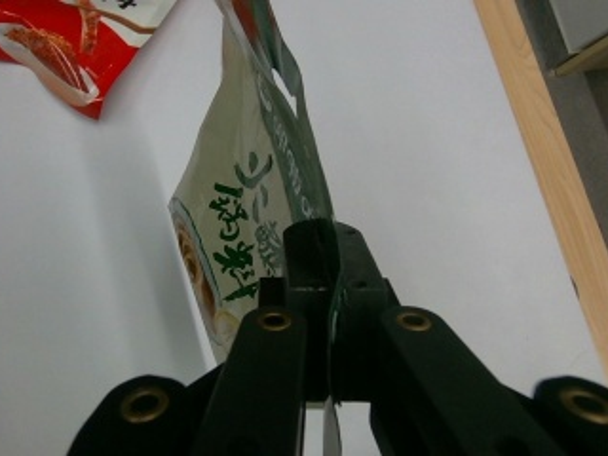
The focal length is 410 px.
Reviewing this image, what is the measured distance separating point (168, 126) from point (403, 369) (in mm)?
277

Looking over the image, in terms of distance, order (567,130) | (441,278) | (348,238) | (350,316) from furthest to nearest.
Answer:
(567,130) > (441,278) > (348,238) > (350,316)

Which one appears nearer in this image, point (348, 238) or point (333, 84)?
point (348, 238)

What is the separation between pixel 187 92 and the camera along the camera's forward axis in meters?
0.306

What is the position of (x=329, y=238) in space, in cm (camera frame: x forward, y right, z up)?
(9.4, 0.6, -0.2)

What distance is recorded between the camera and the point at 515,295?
372 millimetres

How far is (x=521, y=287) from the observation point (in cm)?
37.5

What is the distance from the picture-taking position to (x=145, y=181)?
28.2 cm

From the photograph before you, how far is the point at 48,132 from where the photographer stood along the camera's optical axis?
266mm

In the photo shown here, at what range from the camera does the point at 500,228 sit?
15.01 inches

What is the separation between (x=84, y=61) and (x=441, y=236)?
0.302 metres

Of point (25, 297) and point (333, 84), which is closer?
point (25, 297)

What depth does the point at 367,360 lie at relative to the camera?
79 mm

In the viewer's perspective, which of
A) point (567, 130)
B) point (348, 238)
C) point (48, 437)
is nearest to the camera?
point (348, 238)

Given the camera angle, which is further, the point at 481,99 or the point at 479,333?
the point at 481,99

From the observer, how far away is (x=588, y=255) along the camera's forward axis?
0.441 m

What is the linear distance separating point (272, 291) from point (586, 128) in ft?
5.407

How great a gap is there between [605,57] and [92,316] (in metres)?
1.685

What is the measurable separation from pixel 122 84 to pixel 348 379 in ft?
0.934

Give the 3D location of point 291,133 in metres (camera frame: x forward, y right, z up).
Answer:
(0.098, -0.003, 0.022)

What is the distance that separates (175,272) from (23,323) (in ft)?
0.309

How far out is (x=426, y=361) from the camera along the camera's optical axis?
61 millimetres

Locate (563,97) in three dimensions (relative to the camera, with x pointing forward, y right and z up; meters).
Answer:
(1.396, 0.852, 0.429)
